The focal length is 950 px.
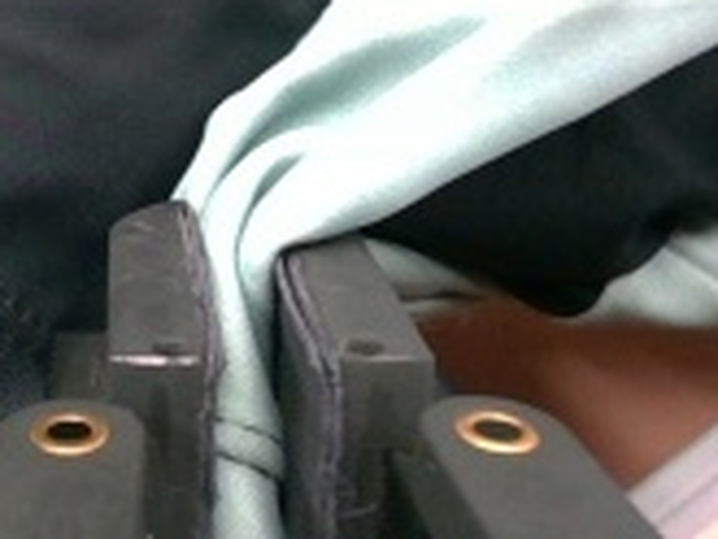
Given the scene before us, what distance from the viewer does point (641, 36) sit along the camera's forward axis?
0.109m

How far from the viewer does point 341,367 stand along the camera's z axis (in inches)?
3.20

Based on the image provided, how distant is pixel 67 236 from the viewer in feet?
0.394

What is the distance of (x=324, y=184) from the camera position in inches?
4.11

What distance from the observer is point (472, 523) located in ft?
0.224

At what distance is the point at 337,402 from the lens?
8.2cm

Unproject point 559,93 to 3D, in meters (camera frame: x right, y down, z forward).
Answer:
(0.021, -0.019, 0.107)

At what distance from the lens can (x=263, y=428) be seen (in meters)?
0.095

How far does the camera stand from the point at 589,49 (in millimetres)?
108
